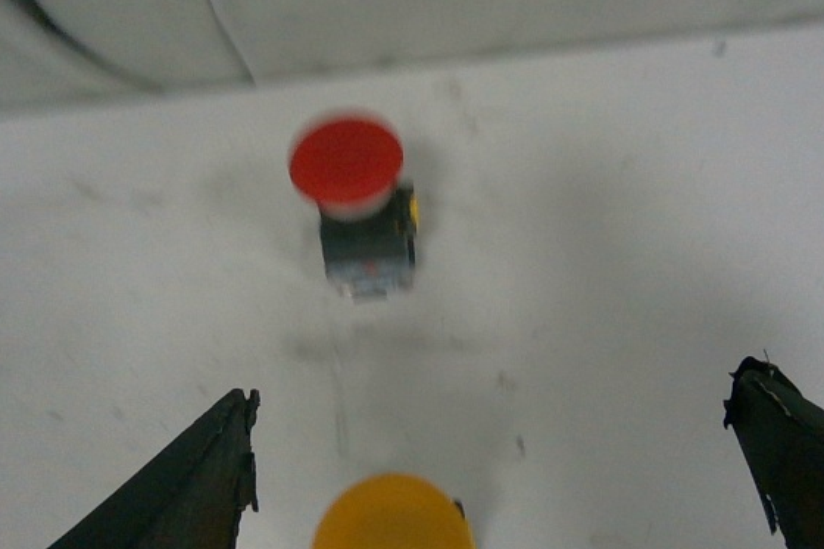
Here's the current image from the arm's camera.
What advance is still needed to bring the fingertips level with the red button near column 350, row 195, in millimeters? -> About 87 millimeters.
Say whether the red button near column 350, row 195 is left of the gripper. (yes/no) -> Yes.
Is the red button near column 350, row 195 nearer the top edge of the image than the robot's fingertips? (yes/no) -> Yes.
